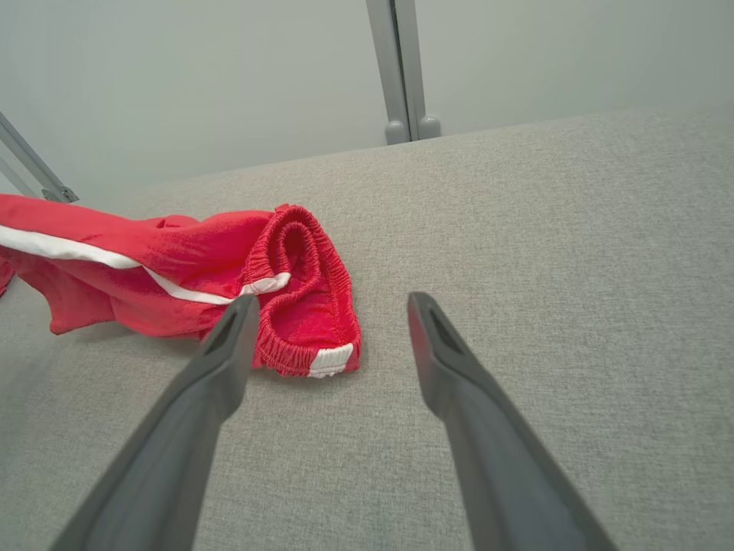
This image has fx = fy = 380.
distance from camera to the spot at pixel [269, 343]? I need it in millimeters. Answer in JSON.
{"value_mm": 216}
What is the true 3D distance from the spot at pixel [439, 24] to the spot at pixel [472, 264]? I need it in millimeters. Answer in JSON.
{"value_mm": 542}
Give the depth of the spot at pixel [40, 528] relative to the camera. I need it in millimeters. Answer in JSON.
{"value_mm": 217}
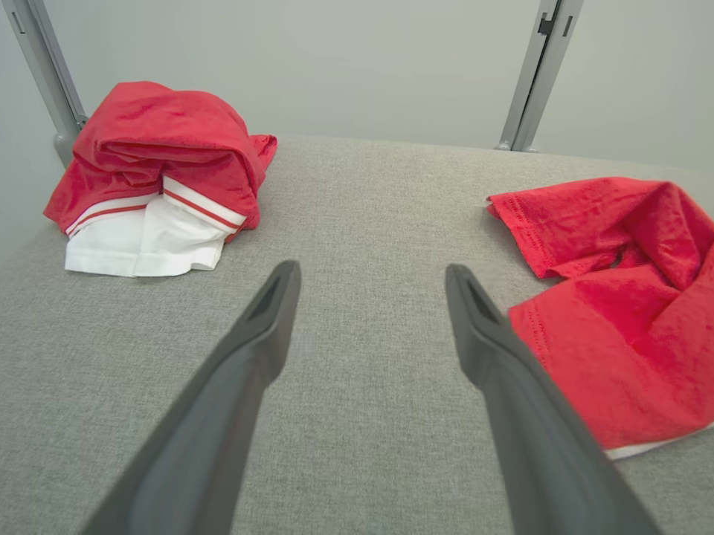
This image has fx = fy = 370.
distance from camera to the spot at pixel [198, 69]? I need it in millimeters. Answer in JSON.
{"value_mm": 757}
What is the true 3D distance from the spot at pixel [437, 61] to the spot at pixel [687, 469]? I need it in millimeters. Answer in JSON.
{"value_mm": 755}
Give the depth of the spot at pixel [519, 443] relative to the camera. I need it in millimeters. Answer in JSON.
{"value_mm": 63}
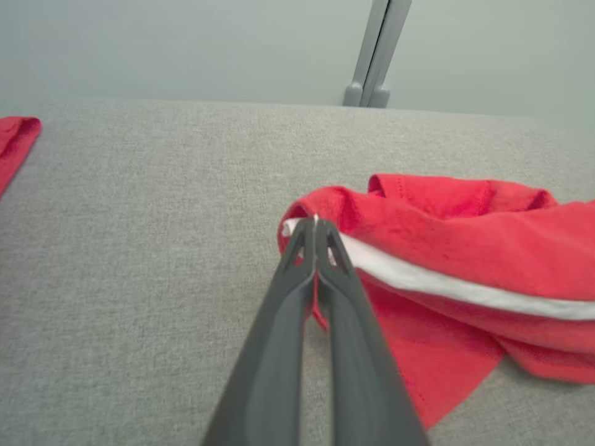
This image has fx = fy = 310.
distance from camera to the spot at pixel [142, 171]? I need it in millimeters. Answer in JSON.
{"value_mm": 218}
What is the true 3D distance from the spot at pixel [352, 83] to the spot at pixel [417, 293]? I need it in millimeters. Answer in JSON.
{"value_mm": 647}
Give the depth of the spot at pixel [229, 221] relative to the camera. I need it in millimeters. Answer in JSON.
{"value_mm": 197}
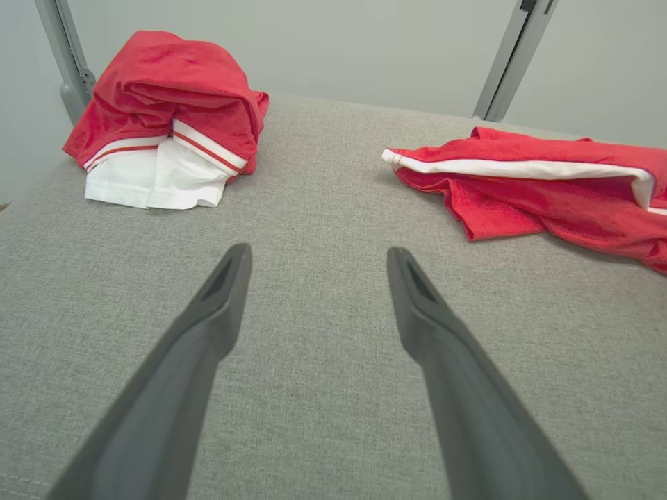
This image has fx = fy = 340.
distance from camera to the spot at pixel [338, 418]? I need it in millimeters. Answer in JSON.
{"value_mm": 193}
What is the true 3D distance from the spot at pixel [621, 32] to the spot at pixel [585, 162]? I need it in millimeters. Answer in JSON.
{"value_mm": 692}
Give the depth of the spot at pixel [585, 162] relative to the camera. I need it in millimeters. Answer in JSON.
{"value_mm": 264}
